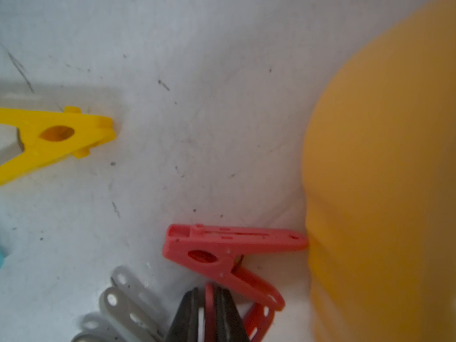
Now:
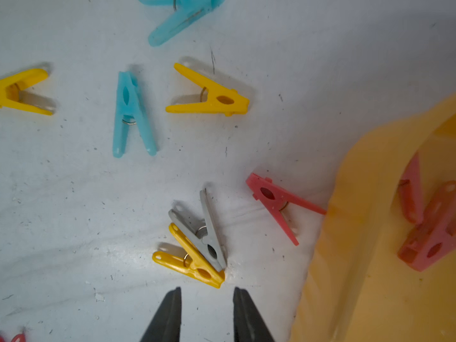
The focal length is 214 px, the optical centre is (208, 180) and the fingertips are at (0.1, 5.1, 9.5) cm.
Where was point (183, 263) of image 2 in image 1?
out of view
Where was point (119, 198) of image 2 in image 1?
out of view
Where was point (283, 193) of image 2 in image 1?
[228, 245]
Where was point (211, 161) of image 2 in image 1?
[100, 234]
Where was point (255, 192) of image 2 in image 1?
[183, 263]
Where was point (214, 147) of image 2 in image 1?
[93, 210]
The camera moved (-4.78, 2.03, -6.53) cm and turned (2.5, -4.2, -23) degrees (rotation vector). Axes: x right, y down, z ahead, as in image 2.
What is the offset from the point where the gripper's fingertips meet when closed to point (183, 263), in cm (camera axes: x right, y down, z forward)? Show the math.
In image 1: out of view, so can't triangulate
Depth ~ 16.7 cm
Right of the camera ~ -2.0 cm
Down from the camera ~ 6.1 cm
From the fingertips = (right, down, depth) - fingertips = (-2.0, 6.1, 16.7) - (0.1, 5.1, 9.5) = (-2.1, 1.0, 7.2) cm
Would closing now pinch that exact spot? no
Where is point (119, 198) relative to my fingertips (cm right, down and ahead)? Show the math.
In image 1: out of view, so can't triangulate
Depth ~ 17.3 cm
Right of the camera = (x - centre x) * depth / focal length = (119 - 208) * 17.3 / 214 = -7.2 cm
Down from the camera = (y - centre y) * depth / focal length = (198 - 180) * 17.3 / 214 = 1.5 cm
From the fingertips = (right, down, depth) - fingertips = (-7.2, 1.5, 17.3) - (0.1, 5.1, 9.5) = (-7.3, -3.6, 7.8) cm
Would closing now pinch that exact spot? no
